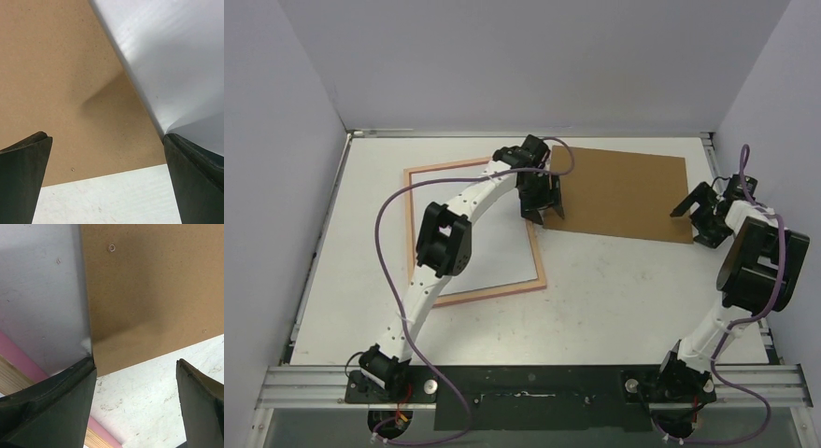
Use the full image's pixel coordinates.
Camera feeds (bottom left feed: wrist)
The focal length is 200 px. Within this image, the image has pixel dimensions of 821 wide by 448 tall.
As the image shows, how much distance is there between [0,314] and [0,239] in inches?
1.40

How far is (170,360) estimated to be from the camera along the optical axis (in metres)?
0.198

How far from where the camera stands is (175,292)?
14.1 cm

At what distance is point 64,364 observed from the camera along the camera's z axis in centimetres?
14.5

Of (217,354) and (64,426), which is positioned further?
(217,354)

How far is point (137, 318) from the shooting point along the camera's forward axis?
0.144 m

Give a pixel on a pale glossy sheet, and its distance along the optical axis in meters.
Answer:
(15,280), 0.100 meters

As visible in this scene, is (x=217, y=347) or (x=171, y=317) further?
(x=217, y=347)

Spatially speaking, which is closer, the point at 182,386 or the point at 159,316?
the point at 182,386

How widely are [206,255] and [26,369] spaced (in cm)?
14.0

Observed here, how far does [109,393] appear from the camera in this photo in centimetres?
19.1

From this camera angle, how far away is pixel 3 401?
76 millimetres

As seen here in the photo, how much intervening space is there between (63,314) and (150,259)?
0.060 m

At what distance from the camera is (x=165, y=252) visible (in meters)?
0.118

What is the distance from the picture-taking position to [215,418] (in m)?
0.062

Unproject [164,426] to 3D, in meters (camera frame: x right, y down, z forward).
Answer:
(0.085, 0.147, 0.315)

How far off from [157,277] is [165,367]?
0.106 metres

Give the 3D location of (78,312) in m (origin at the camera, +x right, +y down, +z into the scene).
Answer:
(-0.019, -0.014, 0.124)
